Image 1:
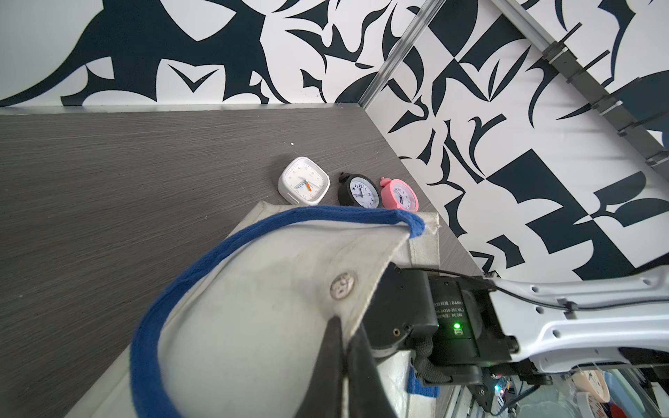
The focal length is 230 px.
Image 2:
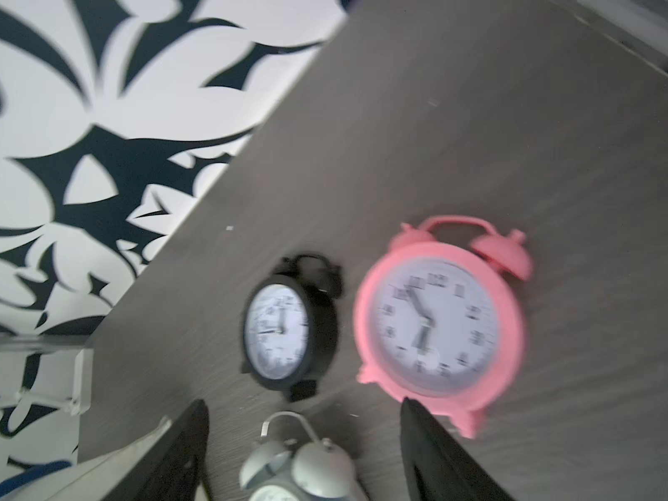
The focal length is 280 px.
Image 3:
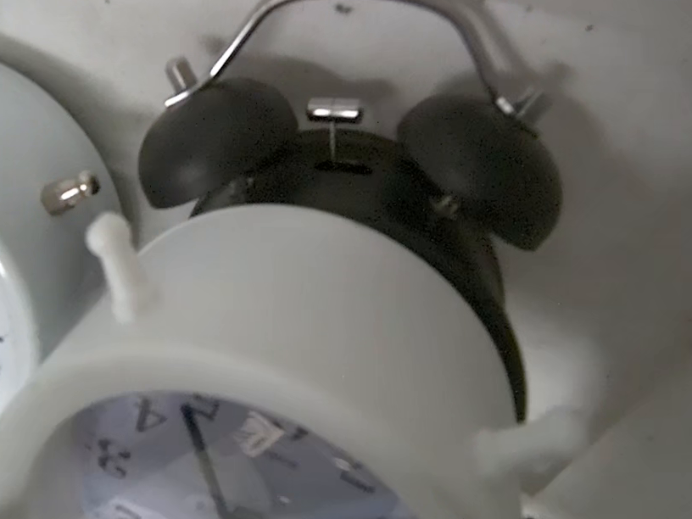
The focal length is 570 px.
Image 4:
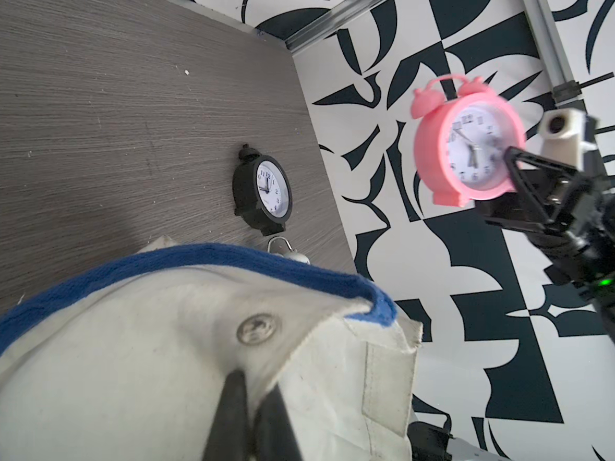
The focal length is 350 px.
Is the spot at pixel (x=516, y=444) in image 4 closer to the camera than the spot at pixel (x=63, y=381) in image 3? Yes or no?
no
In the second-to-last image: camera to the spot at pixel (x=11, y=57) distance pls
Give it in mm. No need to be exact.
around 127 mm
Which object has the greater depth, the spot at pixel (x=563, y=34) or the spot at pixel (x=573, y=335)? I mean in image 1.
the spot at pixel (x=563, y=34)
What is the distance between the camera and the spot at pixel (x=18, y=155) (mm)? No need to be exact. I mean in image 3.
around 121 mm
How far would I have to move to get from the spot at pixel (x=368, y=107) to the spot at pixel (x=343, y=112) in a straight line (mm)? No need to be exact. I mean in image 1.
around 190 mm
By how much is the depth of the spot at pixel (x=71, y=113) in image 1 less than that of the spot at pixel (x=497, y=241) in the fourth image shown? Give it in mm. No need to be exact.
430 mm
